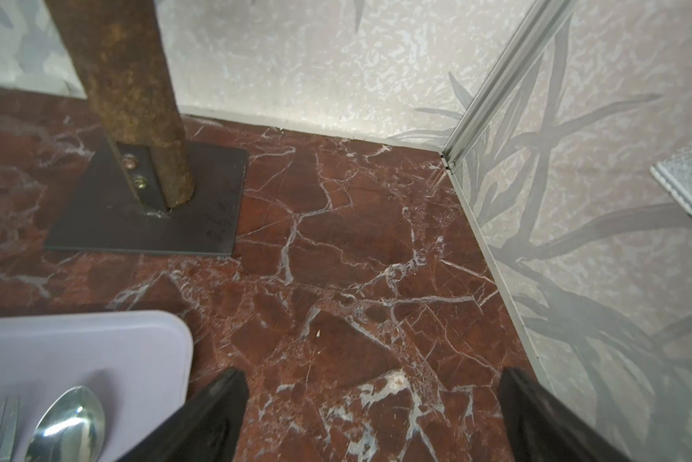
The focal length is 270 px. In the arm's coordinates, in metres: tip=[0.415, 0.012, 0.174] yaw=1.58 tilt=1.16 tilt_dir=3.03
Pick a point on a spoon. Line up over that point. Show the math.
Spoon: at (69, 433)
Spot straight below the gripper: (319, 422)
Offset right in the picture ≈ -0.163 m
Offset up in the picture ≈ -0.010 m
Picture right, in the arm's axes = (cos(yaw), sin(yaw)) = (cos(1.58), sin(1.58)) = (-0.009, 1.000)
Picture up, in the arm's axes = (-sin(yaw), cos(yaw)) = (-1.000, -0.009)
Move = offset right * picture right + offset up * picture up = -0.163 * (-0.009, 1.000) + (-0.010) * (-1.000, -0.009) = (0.011, -0.163) m
New position = tip + move = (0.415, 0.012) + (0.011, -0.163) = (0.426, -0.151) m
Distance to move = sqrt(0.011^2 + (-0.163)^2) = 0.163 m
Already lined up (within 0.02 m)? 0.163 >= 0.02, so no
